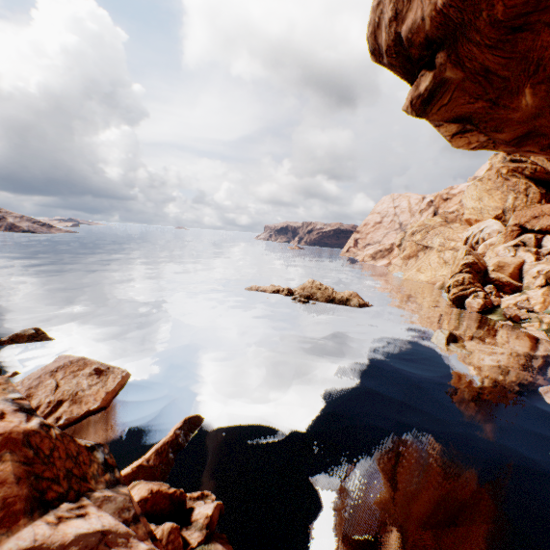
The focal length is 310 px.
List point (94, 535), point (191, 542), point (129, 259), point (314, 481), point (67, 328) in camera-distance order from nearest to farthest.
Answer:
point (94, 535) → point (191, 542) → point (314, 481) → point (67, 328) → point (129, 259)

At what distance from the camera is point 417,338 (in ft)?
93.0

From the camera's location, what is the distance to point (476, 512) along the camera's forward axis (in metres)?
10.2

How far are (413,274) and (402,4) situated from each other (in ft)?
186

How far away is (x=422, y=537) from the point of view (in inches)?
363

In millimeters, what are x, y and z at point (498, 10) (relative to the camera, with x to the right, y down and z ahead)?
(9936, -11728, 13916)

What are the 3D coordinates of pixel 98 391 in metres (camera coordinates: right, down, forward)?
(-7.73, 5.15, 13.49)

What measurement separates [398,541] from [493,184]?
246ft

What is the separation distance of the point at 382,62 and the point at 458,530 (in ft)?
92.0

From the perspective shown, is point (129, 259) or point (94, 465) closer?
point (94, 465)

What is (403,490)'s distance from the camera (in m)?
10.9

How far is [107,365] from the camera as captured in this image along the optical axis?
14.8m

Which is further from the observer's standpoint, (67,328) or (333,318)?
(333,318)

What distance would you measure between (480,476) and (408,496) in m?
3.51

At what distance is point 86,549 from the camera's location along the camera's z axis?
10.6 feet

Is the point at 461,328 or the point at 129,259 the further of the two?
the point at 129,259

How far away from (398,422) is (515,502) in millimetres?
5080

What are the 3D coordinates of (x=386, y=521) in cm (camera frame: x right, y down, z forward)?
(361, 798, 969)

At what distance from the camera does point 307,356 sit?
2234 centimetres

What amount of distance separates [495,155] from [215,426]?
77.6 metres

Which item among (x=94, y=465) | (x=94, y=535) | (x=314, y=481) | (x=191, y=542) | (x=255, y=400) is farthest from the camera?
(x=255, y=400)

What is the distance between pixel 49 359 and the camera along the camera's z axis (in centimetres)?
1913

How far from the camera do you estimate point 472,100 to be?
18560mm
